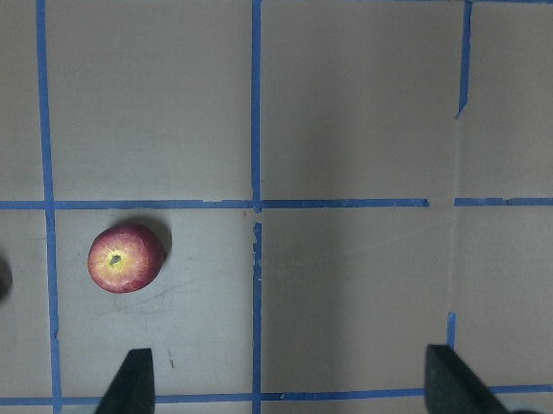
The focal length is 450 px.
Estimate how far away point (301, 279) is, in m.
0.533
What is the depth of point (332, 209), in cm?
52.6
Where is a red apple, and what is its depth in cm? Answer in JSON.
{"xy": [126, 253], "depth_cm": 46.0}
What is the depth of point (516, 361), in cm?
55.5
